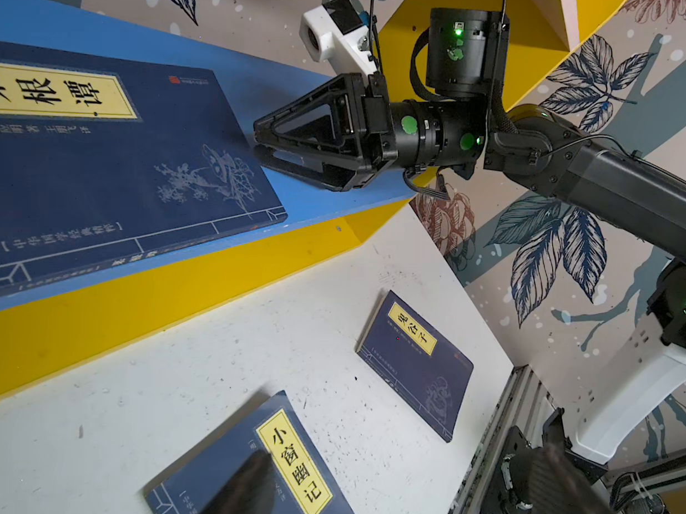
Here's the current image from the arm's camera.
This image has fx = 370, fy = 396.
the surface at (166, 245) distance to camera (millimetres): 244
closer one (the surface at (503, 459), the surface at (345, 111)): surface at (345, 111)
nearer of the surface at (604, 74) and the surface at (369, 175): surface at (369, 175)
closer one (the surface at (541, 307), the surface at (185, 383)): surface at (185, 383)
